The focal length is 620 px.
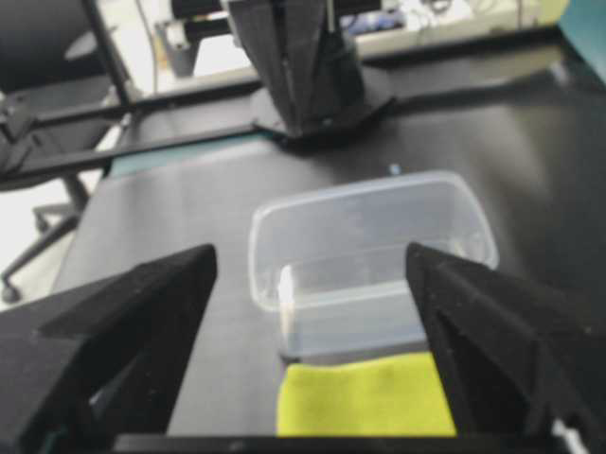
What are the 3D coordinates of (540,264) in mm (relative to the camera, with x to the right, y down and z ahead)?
(209, 25, 533)

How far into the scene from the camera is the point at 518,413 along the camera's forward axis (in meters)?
0.116

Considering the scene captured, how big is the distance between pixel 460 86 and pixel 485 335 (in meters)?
0.738

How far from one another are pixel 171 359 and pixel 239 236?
1.674ft

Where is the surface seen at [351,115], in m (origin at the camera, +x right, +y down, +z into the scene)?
(0.064, -0.147, 0.754)

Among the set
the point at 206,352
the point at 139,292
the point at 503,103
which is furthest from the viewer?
the point at 503,103

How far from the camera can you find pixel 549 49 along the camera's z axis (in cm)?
82.6

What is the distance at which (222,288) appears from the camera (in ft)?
1.917

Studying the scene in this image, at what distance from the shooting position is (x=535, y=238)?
21.97 inches

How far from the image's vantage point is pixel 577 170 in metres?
0.620

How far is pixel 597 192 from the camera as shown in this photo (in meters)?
0.590

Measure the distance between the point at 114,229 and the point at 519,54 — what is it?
574 mm

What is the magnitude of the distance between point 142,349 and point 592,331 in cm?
7.3

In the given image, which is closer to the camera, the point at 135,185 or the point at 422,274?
the point at 422,274

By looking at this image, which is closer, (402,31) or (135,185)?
(135,185)

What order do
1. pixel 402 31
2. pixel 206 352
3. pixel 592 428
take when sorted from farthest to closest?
pixel 402 31
pixel 206 352
pixel 592 428

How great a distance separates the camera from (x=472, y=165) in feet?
2.152

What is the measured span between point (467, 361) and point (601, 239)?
0.480 metres

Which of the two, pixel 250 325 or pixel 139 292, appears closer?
pixel 139 292

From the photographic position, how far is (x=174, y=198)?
70.7 cm

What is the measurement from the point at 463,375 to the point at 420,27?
1.068 metres

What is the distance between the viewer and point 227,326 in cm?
54.8

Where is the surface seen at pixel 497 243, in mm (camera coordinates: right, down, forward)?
(181, 7, 561)
